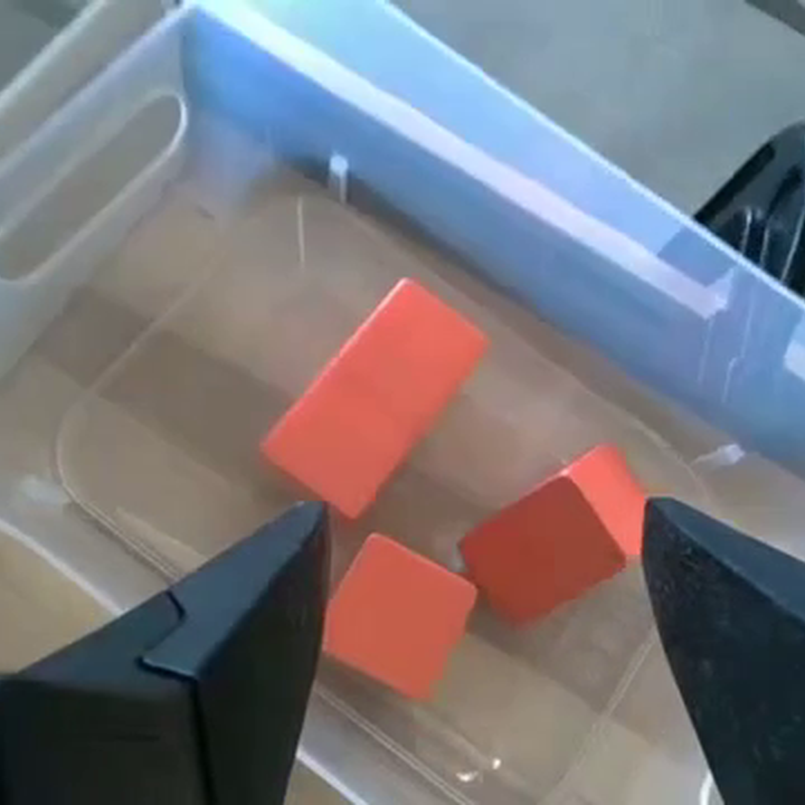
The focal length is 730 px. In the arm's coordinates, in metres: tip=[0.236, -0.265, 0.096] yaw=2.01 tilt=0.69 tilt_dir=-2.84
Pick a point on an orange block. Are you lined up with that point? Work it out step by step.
Orange block: at (338, 443)
Going straight down, the gripper lands at: (437, 572)
Error right in the image ≈ -0.025 m
Error up in the image ≈ 0.031 m
Image right, in the arm's axes = (cos(yaw), sin(yaw)) = (cos(2.01), sin(2.01)) = (-0.425, 0.905)
Image up, in the arm's axes = (-sin(yaw), cos(yaw)) = (-0.905, -0.425)
Move = error right × image right + error up × image up = -0.025 × (-0.425, 0.905) + 0.031 × (-0.905, -0.425) = (-0.017, -0.036) m
Target = tip + move = (0.236, -0.265) + (-0.017, -0.036) = (0.219, -0.301) m
Distance to move = √((-0.017)² + (-0.036)²) = 0.040 m
Lined up (within 0.02 m)? 0.040 ≥ 0.02, so no
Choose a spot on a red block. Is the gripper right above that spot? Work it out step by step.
Red block: at (403, 602)
Going straight down, the gripper lands at: (437, 572)
Error right in the image ≈ -0.009 m
Error up in the image ≈ -0.007 m
Image right, in the arm's axes = (cos(yaw), sin(yaw)) = (cos(2.01), sin(2.01)) = (-0.425, 0.905)
Image up, in the arm's axes = (-sin(yaw), cos(yaw)) = (-0.905, -0.425)
Move = error right × image right + error up × image up = -0.009 × (-0.425, 0.905) + (-0.007) × (-0.905, -0.425) = (0.010, -0.005) m
Target = tip + move = (0.236, -0.265) + (0.010, -0.005) = (0.246, -0.270) m
Distance to move = √(0.010² + (-0.005)²) = 0.011 m
Lined up (within 0.02 m)? 0.011 < 0.02, so yes
